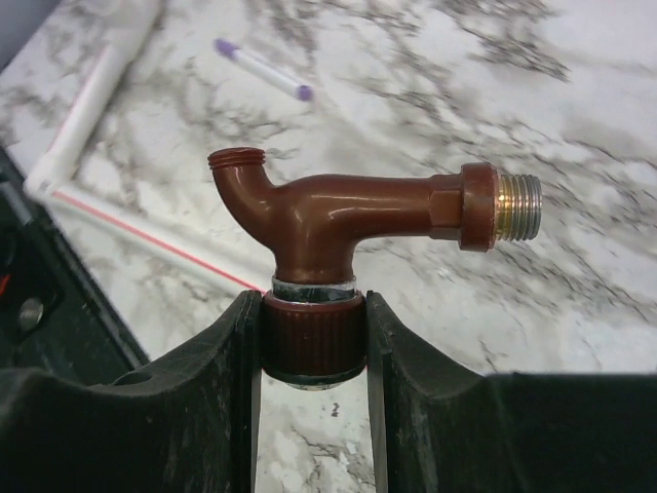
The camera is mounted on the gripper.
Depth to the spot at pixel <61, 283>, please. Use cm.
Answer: That's 39.1 cm.
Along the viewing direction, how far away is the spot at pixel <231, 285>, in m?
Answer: Roughly 0.305 m.
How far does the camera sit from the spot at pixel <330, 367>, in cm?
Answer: It's 12.3 cm away.
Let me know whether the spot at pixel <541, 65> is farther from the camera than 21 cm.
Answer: Yes
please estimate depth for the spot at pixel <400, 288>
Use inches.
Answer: The spot at pixel <400, 288> sits about 11.3 in away.
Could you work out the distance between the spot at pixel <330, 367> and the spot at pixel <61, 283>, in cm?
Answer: They're about 37.7 cm apart.
